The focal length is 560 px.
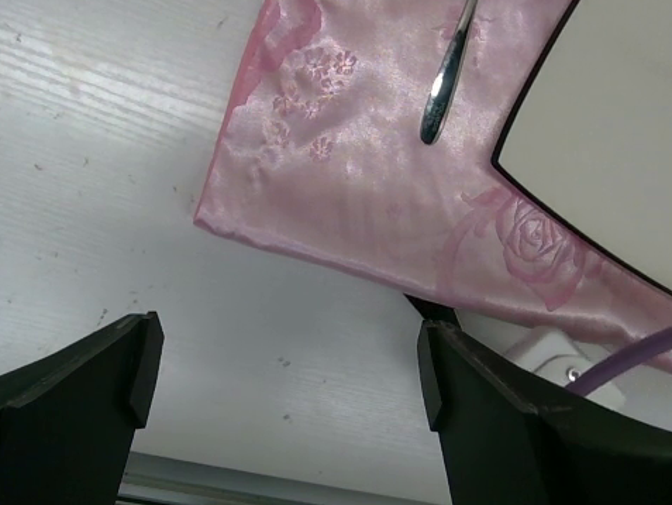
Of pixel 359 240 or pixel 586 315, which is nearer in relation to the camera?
pixel 359 240

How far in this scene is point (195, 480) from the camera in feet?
1.198

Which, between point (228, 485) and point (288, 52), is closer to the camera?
point (288, 52)

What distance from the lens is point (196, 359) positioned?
34.9cm

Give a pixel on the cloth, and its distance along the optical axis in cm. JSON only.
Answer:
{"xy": [351, 165], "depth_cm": 34.7}

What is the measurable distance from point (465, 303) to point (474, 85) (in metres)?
0.142

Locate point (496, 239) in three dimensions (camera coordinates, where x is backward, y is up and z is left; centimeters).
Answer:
(-38.3, 0.9, -10.9)

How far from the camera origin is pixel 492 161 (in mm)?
370

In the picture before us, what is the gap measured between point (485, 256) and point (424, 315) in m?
0.057

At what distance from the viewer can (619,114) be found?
38.8 cm

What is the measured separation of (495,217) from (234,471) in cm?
24.8

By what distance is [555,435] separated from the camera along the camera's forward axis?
0.075m

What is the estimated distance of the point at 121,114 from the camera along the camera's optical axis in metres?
0.311

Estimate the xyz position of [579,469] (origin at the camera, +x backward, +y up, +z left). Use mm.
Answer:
(-67, -26, -29)

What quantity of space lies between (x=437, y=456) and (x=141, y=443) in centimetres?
21.3

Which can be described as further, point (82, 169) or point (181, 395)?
point (181, 395)

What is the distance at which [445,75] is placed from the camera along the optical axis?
1.152 feet

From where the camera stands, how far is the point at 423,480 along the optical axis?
0.412 meters
